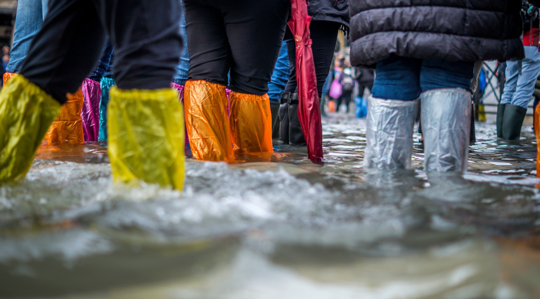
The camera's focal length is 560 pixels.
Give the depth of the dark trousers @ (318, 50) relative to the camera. 286.2 cm
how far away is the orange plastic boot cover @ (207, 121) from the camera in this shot 217.4 cm
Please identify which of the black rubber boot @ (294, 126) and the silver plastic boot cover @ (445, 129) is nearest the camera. the silver plastic boot cover
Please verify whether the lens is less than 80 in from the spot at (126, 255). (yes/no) yes
